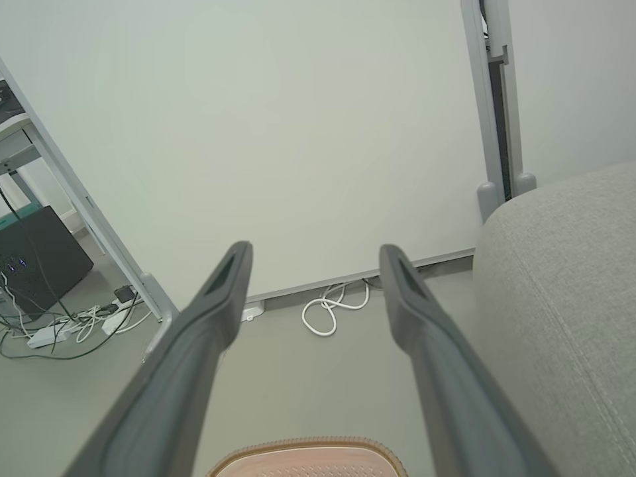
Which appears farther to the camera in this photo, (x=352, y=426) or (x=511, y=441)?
(x=352, y=426)

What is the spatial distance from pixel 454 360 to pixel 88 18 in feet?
2.95

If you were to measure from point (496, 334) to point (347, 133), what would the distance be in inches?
19.09

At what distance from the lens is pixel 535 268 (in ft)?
1.05

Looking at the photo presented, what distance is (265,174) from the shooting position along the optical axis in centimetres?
76.4

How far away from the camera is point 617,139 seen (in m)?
0.62

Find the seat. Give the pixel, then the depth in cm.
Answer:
[627,277], 24.9 cm

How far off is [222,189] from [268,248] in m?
0.19

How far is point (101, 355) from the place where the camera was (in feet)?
3.71

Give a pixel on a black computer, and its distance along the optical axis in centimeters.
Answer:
(29, 258), 168.6 centimeters

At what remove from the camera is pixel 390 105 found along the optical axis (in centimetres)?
65.2

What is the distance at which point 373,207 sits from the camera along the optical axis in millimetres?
771

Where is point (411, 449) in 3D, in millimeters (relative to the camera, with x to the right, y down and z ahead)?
(155, 354, 536)

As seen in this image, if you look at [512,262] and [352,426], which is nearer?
[512,262]

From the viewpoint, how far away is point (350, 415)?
62.5 cm

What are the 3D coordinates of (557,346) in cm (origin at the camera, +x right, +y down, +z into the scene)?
(19.2, 8.7, 25.5)

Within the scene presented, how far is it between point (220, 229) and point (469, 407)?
2.799ft

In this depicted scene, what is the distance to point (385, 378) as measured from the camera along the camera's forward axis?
2.197ft

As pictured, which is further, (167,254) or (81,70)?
(167,254)
